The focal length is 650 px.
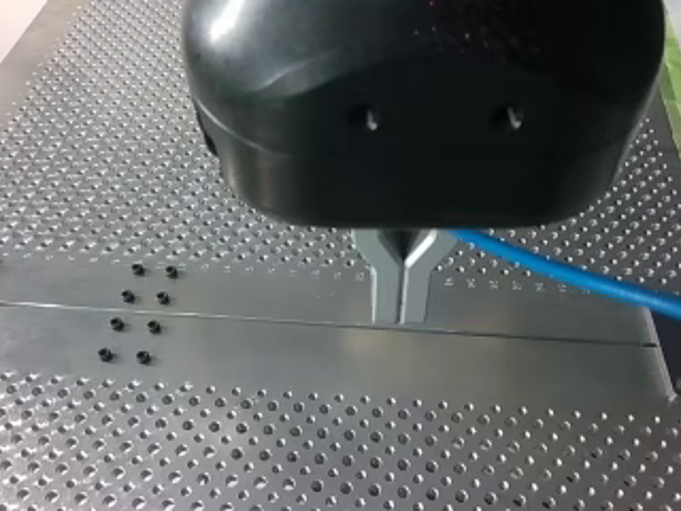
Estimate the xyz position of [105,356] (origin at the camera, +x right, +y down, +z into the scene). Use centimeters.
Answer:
(-18.6, 8.0, 51.4)

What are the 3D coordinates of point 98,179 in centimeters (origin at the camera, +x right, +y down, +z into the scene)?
(-24.3, -7.6, 66.1)

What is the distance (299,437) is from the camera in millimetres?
471

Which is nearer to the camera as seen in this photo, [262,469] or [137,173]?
[262,469]

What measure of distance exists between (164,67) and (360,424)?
0.529 metres

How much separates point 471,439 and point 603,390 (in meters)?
0.116

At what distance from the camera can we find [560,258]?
0.593m

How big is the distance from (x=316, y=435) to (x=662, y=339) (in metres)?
0.295

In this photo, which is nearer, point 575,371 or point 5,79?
point 575,371

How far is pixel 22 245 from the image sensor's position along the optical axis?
0.599m

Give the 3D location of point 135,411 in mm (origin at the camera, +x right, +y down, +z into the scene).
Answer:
(-154, 117, 485)

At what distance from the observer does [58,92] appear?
76.0cm

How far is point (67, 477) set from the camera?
45.1 cm

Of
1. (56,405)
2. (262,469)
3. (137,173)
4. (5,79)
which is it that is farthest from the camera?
(5,79)

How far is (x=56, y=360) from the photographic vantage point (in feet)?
1.690

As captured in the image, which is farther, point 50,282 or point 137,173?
point 137,173

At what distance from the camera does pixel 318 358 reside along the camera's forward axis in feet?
1.701

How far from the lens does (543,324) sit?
54.1cm

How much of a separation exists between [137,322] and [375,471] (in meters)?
0.234

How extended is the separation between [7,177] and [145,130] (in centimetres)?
14.6

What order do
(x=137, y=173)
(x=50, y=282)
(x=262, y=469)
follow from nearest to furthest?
(x=262, y=469) → (x=50, y=282) → (x=137, y=173)

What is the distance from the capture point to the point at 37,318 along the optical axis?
1.782 feet

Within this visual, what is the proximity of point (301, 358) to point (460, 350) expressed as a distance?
0.130 meters
